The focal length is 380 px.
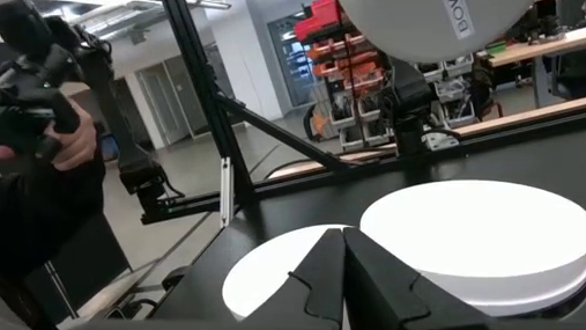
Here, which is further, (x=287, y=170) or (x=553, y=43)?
(x=553, y=43)

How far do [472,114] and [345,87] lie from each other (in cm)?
99.8

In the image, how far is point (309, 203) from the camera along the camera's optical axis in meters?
0.737

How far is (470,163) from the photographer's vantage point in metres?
0.663

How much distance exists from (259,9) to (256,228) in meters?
5.235

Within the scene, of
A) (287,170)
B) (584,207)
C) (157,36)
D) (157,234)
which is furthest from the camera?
(157,36)

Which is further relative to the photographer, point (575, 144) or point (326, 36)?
point (326, 36)

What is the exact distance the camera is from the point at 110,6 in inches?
190.72

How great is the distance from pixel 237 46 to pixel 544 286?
5.643 meters

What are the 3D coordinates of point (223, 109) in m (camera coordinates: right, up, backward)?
(-0.146, 0.117, -0.802)

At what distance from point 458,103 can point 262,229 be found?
248.9 centimetres

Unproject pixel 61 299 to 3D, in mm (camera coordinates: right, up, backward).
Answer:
(-1540, -896, -2481)

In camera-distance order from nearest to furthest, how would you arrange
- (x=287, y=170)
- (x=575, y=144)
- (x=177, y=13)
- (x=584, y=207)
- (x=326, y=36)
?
1. (x=584, y=207)
2. (x=575, y=144)
3. (x=177, y=13)
4. (x=287, y=170)
5. (x=326, y=36)

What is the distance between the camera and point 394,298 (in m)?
0.063

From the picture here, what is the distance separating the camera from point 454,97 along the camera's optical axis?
8.603 feet

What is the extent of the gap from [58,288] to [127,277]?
56.3 cm

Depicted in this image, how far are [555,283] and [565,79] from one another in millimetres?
3202

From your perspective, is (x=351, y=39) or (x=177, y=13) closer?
(x=177, y=13)

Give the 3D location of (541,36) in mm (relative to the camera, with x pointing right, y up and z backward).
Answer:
(1616, 833, -2386)

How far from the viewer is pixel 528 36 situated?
97.86 inches

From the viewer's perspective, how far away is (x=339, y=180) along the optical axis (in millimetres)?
794

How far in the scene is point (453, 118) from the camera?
2.804m

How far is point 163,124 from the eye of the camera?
201.66 inches
